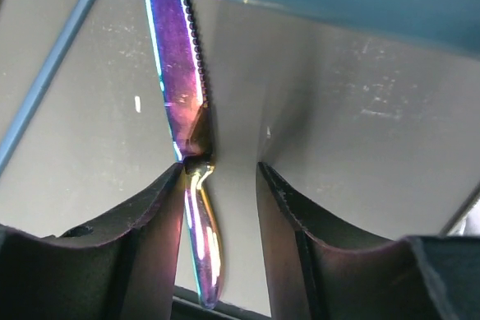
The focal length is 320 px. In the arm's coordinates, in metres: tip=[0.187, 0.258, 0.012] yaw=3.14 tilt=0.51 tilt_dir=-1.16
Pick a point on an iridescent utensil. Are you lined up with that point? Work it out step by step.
Iridescent utensil: at (169, 9)
Going straight down, the gripper lands at: (224, 162)
Gap right in the image: about -0.022 m
Gap up in the image: about 0.070 m
Image right, in the arm's axes = (cos(yaw), sin(yaw)) = (cos(3.14), sin(3.14)) = (-1.000, 0.002)
Image up, in the arm's axes = (-sin(yaw), cos(yaw)) = (-0.002, -1.000)
Move = gap right * image right + gap up * image up = -0.022 * (-1.000, 0.002) + 0.070 * (-0.002, -1.000) = (0.022, -0.070) m
Target = tip + move = (0.187, 0.258) + (0.022, -0.070) = (0.209, 0.188) m
Length of the move = sqrt(0.022^2 + (-0.070)^2) = 0.073 m
Lined up (within 0.02 m)? 0.073 >= 0.02, so no
